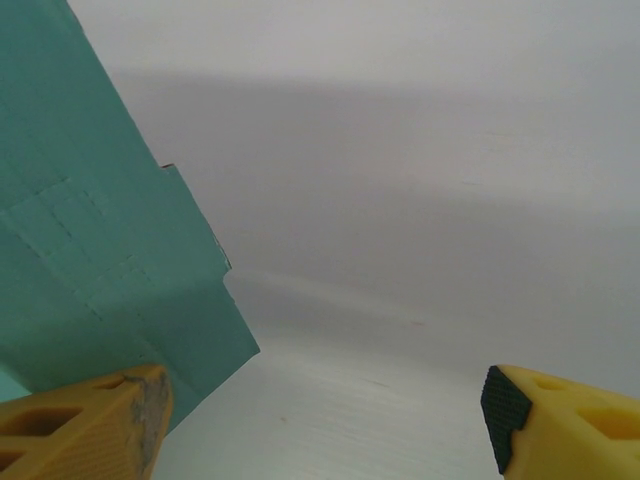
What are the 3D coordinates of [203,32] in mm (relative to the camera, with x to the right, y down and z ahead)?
(-95, -166, 310)

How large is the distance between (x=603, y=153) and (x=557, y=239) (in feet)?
0.167

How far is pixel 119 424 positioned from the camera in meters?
0.075

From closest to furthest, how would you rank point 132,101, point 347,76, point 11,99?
1. point 11,99
2. point 347,76
3. point 132,101

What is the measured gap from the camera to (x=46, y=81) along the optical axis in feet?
0.216

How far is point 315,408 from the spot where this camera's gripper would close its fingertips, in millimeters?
112

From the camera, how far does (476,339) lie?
0.182 meters

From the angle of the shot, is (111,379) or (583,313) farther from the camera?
(583,313)

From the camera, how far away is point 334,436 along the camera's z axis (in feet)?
0.615

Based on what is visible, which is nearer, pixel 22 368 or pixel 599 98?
pixel 22 368

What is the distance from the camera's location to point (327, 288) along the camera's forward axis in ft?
0.695

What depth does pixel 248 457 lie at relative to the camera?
196 mm

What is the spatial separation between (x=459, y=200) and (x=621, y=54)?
0.379 ft

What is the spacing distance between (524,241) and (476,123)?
0.072 m

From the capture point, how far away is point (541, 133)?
0.204 metres

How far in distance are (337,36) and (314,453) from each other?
25.6cm

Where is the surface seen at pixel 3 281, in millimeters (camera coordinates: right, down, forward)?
(-56, 7, 68)

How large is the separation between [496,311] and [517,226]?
0.044m

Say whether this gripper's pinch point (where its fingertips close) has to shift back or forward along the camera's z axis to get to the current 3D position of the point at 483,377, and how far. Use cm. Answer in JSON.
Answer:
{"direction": "forward", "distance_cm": 8.3}

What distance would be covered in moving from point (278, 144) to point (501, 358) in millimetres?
176

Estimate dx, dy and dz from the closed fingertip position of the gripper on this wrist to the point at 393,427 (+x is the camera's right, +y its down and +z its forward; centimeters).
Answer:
(3.2, 5.2, 8.8)

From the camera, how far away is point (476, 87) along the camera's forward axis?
224 millimetres

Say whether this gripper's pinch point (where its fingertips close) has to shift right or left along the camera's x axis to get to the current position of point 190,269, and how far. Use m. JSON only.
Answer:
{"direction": "left", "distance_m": 0.033}

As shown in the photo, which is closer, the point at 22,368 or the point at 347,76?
the point at 22,368

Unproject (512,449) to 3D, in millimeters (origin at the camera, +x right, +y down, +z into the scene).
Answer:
(40, 44, 80)

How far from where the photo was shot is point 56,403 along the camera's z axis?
72mm

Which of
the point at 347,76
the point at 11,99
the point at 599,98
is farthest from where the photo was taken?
the point at 347,76
